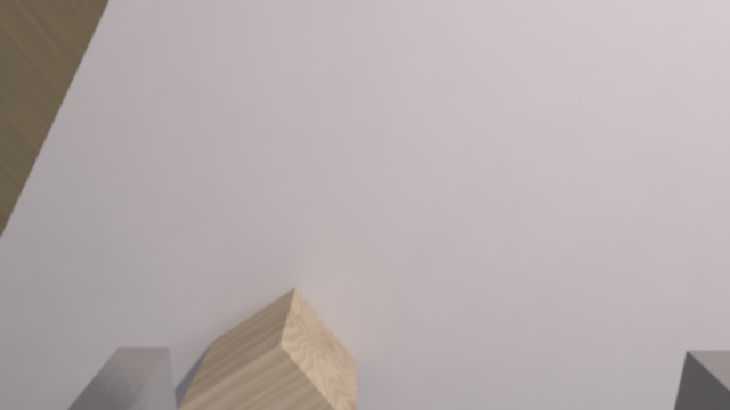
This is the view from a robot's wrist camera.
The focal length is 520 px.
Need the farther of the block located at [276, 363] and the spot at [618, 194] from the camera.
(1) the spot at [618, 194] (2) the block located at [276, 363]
(1)
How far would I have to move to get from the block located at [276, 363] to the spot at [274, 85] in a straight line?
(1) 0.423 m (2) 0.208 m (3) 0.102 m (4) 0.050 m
(3)
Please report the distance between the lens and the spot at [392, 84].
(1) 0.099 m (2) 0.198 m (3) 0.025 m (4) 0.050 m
(2)
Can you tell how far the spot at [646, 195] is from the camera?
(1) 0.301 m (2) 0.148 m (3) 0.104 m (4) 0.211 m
(4)
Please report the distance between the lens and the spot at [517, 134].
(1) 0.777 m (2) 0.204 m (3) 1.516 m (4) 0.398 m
(2)
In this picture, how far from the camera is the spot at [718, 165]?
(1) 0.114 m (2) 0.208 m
(2)
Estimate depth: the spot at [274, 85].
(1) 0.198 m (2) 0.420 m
(1)
